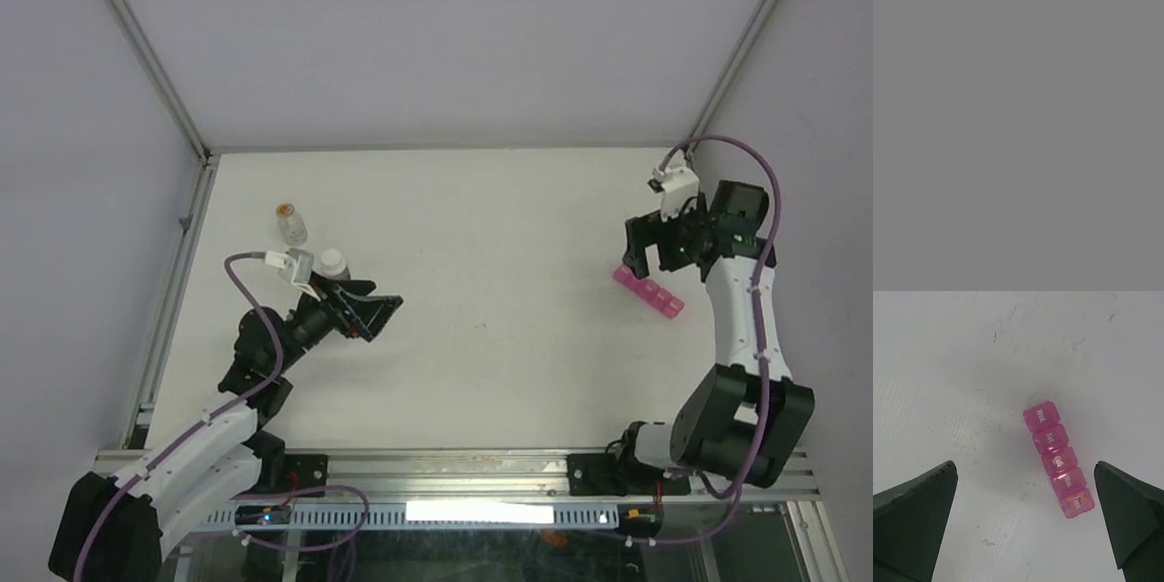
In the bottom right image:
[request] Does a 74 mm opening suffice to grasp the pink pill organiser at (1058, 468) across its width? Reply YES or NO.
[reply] YES
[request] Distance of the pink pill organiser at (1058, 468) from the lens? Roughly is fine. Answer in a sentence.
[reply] From the lens, the pink pill organiser at (1058, 468) is about 28 cm away.
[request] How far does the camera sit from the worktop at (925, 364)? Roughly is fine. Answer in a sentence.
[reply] Seen from the camera, the worktop at (925, 364) lies at a depth of 29 cm.
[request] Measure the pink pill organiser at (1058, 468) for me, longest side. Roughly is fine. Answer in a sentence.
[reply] The overall length of the pink pill organiser at (1058, 468) works out to 14 cm.
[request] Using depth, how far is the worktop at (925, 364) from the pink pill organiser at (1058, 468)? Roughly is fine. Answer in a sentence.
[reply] Measured in 3D, the distance from the worktop at (925, 364) to the pink pill organiser at (1058, 468) is 21 cm.
